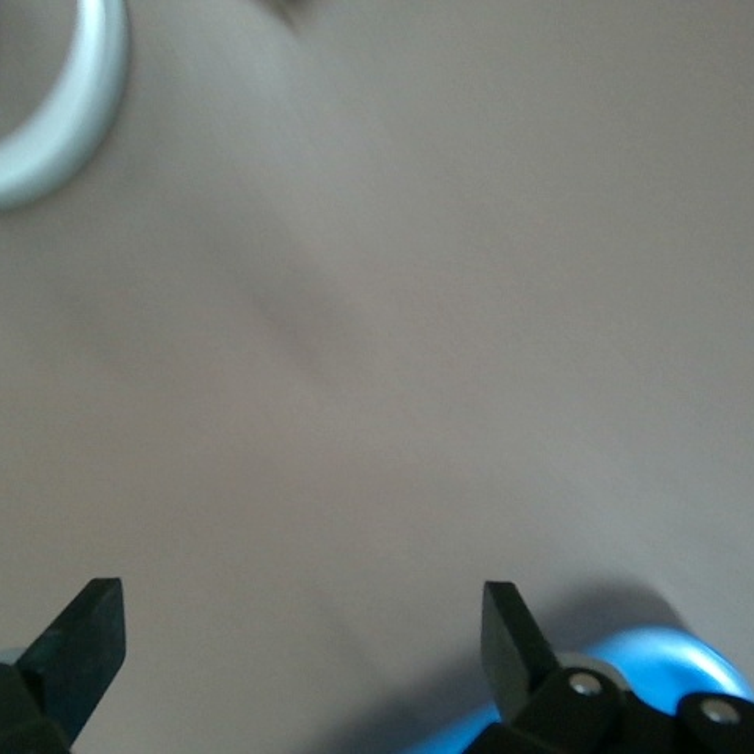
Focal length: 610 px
fingertip distance (the white curved strip)	25cm
